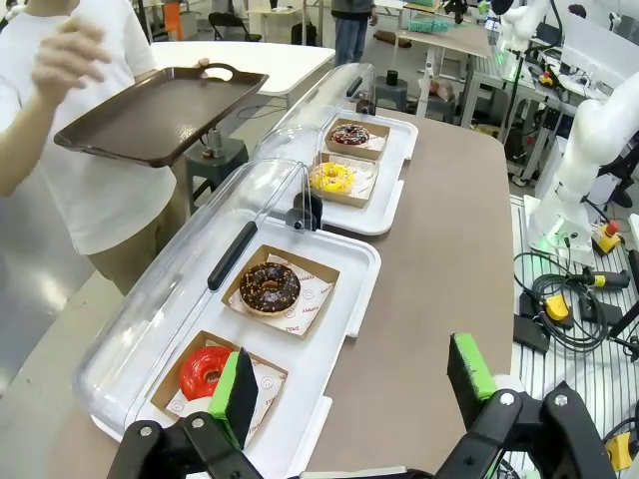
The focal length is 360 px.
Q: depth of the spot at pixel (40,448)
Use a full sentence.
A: The distance between the lens and the spot at pixel (40,448) is 39.5 in.
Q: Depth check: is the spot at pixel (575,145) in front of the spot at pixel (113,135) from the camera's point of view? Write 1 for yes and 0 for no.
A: 0
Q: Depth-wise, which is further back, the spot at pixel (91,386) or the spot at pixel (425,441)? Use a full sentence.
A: Of the spot at pixel (91,386) and the spot at pixel (425,441), the more remote from the camera is the spot at pixel (425,441).
